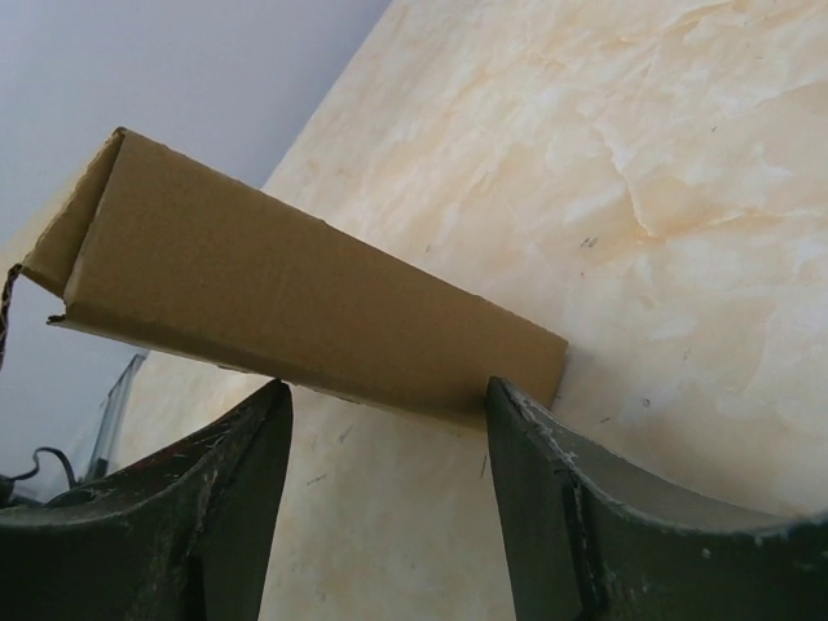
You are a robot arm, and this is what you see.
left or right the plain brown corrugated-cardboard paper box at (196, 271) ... Left.
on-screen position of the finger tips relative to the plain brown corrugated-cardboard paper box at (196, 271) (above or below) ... Below.
